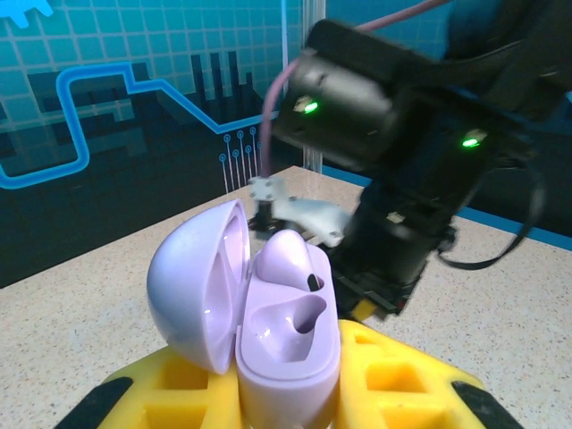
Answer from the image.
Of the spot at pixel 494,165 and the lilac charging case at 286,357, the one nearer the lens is the lilac charging case at 286,357.
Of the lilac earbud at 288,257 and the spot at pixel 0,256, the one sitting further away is the spot at pixel 0,256.
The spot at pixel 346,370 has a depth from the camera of 0.063 meters.
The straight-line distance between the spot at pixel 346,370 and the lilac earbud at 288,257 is 0.028 meters.
